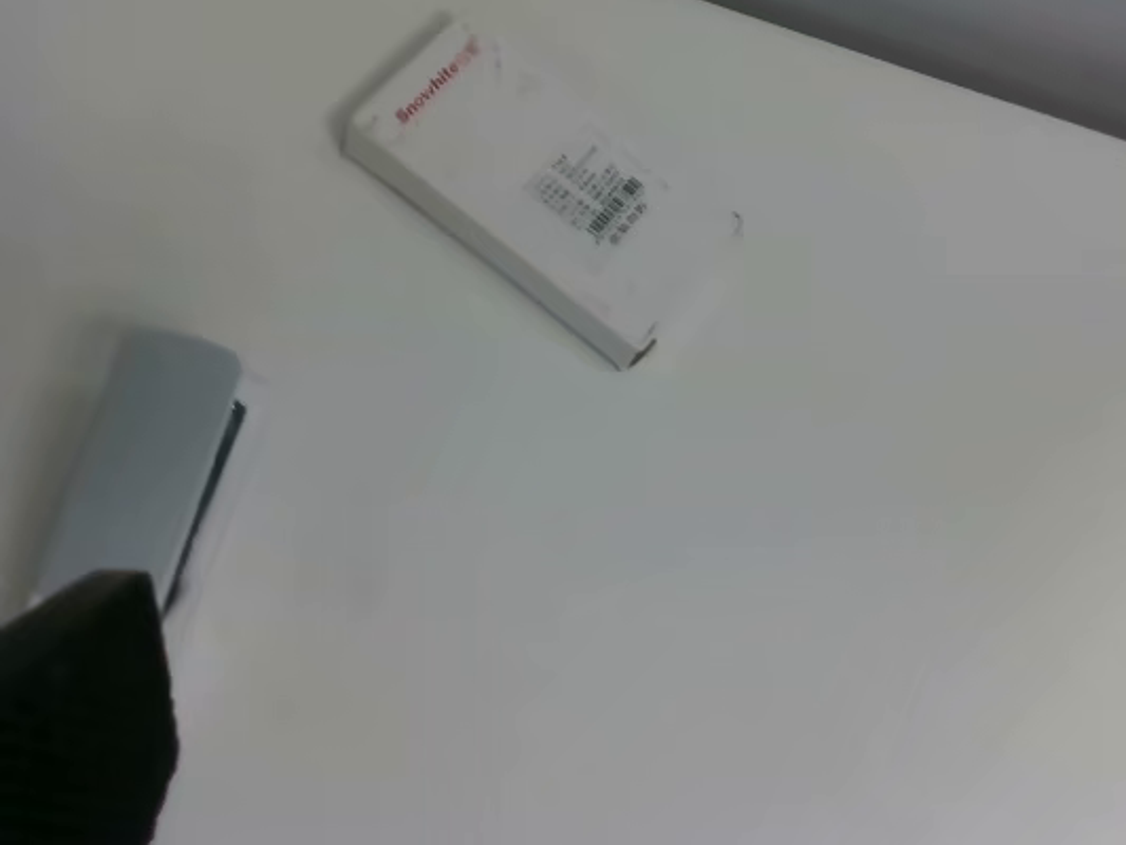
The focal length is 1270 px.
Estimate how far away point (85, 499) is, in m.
0.396
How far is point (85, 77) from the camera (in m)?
0.517
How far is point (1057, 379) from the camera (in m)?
0.584
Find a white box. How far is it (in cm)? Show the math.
Location: (472, 132)
Opposite edges: (402, 70), (690, 295)
Size in the image = √((690 − 402)² + (295 − 70)²) = 365 px
Actual size ≈ 14.8 cm
Depth = focal length × actual size / size in the image = 1270 × 14.8 / 365 = 51.5 cm
